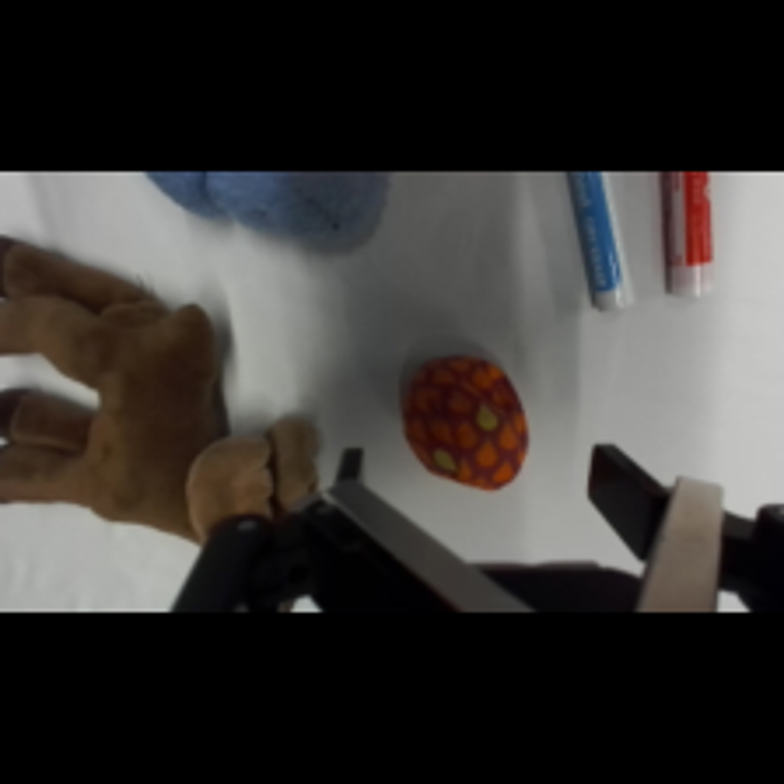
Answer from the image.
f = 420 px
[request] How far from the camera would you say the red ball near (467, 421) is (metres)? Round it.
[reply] 0.20m
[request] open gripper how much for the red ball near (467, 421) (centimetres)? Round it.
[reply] 6cm
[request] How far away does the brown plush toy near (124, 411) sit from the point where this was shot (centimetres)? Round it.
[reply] 19cm
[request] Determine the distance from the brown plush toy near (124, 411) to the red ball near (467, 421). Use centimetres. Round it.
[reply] 16cm
